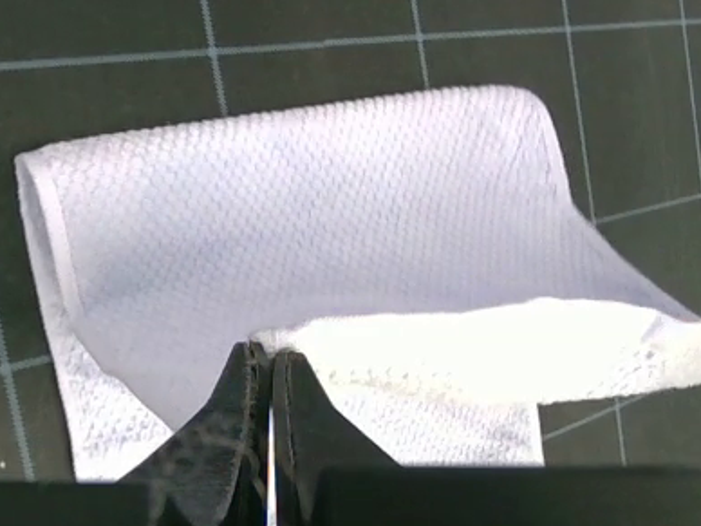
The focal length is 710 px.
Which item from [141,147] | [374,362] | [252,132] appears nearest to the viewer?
[374,362]

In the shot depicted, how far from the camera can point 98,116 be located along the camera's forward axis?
0.267 m

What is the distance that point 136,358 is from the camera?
0.261 metres

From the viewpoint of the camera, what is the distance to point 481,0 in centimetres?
37.2

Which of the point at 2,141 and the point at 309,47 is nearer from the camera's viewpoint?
the point at 2,141

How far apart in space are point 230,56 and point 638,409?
12.37 inches

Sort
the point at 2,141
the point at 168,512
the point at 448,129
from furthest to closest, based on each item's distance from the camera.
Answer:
the point at 448,129 → the point at 2,141 → the point at 168,512

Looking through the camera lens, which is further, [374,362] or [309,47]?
[309,47]

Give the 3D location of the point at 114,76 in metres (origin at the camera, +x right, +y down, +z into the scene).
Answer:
(-0.092, -0.072, 0.270)

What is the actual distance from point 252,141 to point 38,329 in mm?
113

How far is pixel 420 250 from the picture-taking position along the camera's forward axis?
32.8 centimetres

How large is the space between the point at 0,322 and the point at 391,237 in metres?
0.167

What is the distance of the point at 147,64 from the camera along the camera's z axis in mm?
277

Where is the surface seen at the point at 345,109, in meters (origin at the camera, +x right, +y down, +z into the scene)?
(-0.003, -0.068, 0.320)

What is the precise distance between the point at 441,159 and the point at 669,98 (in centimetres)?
19.7

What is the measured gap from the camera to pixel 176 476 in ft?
0.262

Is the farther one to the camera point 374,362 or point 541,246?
point 541,246

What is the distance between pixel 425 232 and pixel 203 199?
0.107 m

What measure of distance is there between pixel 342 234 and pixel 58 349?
127mm

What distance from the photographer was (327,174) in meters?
0.309

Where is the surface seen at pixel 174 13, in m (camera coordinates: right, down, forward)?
(-0.071, -0.101, 0.284)

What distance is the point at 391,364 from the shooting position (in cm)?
16.5

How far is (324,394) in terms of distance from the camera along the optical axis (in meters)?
0.115
